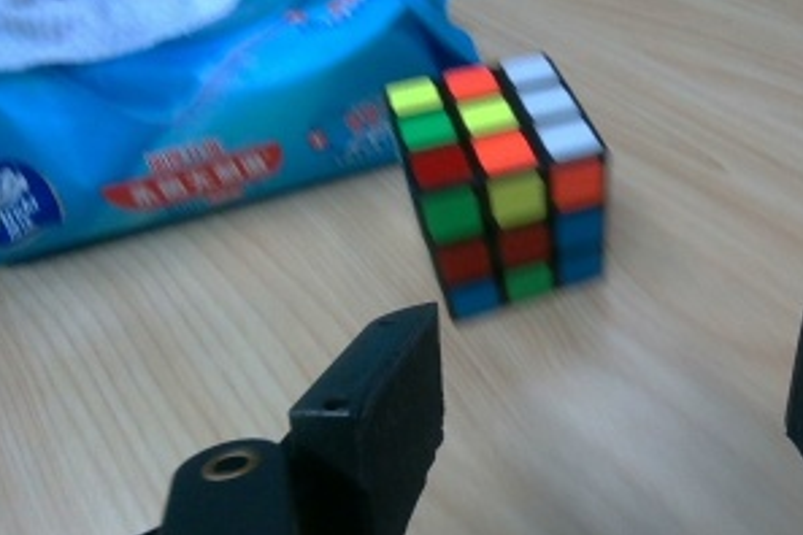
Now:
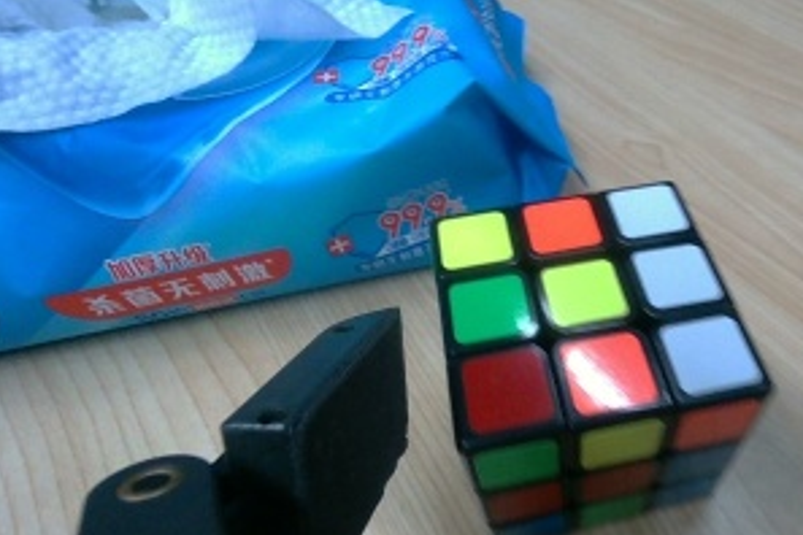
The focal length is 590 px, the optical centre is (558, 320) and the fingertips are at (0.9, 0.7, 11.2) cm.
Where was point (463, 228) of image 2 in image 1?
[405, 88]
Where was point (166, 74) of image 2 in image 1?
[178, 17]
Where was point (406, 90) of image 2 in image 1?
[357, 17]
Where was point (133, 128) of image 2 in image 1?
[160, 57]
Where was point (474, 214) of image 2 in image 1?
[409, 77]
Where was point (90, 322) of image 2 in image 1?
[133, 213]
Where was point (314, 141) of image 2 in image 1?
[294, 57]
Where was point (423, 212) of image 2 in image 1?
[378, 114]
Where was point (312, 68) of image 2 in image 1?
[284, 7]
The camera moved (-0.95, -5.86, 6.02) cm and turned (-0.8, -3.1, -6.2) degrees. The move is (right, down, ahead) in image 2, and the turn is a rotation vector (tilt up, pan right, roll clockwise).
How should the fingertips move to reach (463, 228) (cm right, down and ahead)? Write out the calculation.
Match in image 1: (405, 88)
Lens distortion: small
Without the rotation = (405, 88) rotated by (0.8, 3.1, 6.2) degrees = (464, 68)
Shift in y = 68 - 228 = -160 px
Pixels from centre = 68 - 320 = -252 px
Depth = (focal length * move down - pixels from centre * move ahead) / shift = (590 * (-5.86) - (-252) * 6.02) / (-160) = (-3457.4 - (-1517.04)) / (-160) = -1940.36 / (-160) = 12.1 cm
Right of the camera = (x - centre x) * depth / focal length = (463 - 558) * 12.1 / 590 = -1.9 cm
Down from the camera = (y - centre y) * depth / focal length = (228 - 320) * 12.1 / 590 = -1.9 cm
Offset = (right, down, depth) - fingertips = (-1.9, -1.9, 12.1) - (0.9, 0.7, 11.2) = (-2.8, -2.6, 0.9) cm
Between the fingers? no
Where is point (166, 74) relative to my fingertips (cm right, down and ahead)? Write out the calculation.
Match in image 1: (178, 17)
Lens distortion: small
Without the rotation = (178, 17) rotated by (0.8, 3.1, 6.2) degrees = (253, -21)
Shift in y = -21 - 74 = -95 px
Pixels from centre = -21 - 320 = -341 px
Depth = (focal length * move down - pixels from centre * move ahead) / shift = (590 * (-5.86) - (-341) * 6.02) / (-95) = (-3457.4 - (-2052.82)) / (-95) = -1404.58 / (-95) = 14.8 cm
Right of the camera ≈ -10.0 cm
Down from the camera ≈ -6.3 cm
Offset = (right, down, depth) - fingertips = (-10.0, -6.3, 14.8) - (0.9, 0.7, 11.2) = (-10.9, -7.0, 3.6) cm
Between the fingers? no
